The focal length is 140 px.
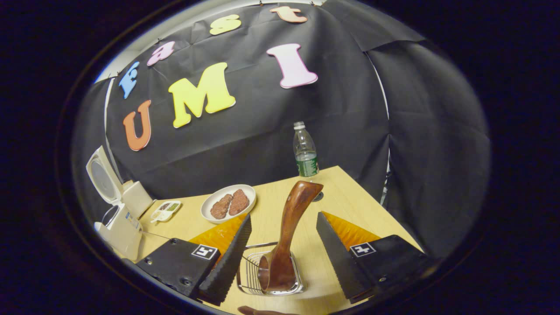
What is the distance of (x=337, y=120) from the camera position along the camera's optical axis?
1.936 ft

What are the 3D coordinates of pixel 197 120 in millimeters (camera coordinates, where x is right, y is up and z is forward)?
(-386, 207, 552)

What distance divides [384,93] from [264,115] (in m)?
0.657

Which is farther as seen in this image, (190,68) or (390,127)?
(390,127)

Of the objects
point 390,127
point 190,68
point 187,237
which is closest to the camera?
point 187,237

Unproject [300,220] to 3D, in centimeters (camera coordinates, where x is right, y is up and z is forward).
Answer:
(4.7, -16.3, 30.5)

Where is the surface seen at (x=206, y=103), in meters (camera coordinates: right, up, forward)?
(-0.340, 0.297, 0.538)

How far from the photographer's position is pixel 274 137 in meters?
0.604

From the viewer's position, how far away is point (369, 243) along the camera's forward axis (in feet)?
0.214

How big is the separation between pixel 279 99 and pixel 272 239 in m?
0.564

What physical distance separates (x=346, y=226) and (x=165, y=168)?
2.739 feet

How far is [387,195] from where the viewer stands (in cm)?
72.6

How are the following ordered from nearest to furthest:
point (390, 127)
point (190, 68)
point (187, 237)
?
point (187, 237) → point (190, 68) → point (390, 127)

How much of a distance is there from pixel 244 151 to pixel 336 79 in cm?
58.0

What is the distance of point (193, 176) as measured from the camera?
0.617 m

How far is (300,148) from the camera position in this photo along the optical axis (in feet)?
1.285

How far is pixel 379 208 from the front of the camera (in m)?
0.257

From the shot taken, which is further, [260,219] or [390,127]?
[390,127]

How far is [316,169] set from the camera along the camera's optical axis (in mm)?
406

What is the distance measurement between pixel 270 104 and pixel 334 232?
575 mm

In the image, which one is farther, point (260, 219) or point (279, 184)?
point (279, 184)

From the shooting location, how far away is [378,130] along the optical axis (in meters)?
0.604

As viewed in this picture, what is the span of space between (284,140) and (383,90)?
0.634 m
